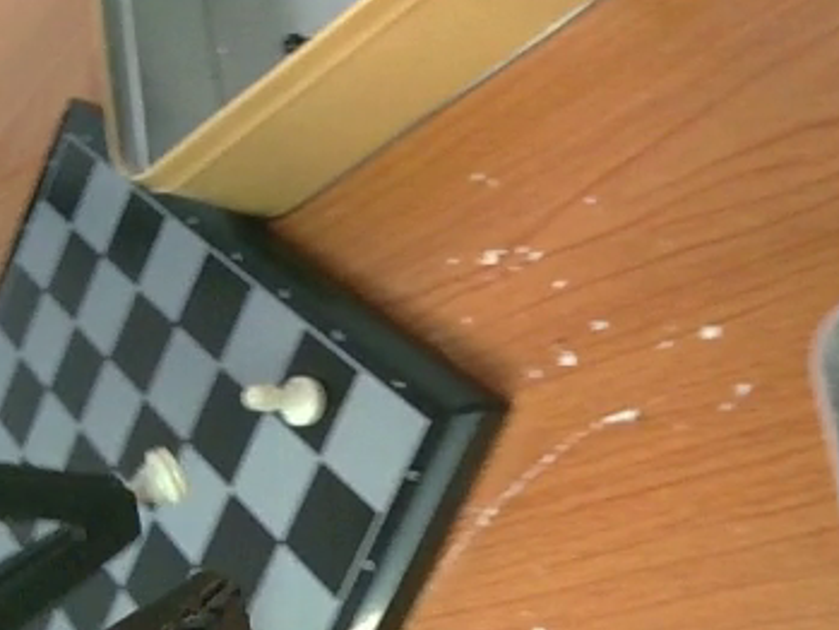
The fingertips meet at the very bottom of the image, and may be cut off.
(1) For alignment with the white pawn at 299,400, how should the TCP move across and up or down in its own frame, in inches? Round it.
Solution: 3 inches left / 4 inches down
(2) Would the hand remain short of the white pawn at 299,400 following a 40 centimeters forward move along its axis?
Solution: nope
